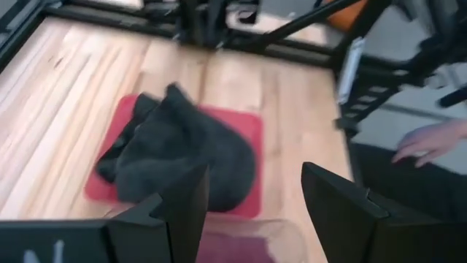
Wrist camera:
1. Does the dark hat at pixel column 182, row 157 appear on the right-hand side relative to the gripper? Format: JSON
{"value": false}
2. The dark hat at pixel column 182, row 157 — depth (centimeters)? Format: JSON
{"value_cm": 34.1}
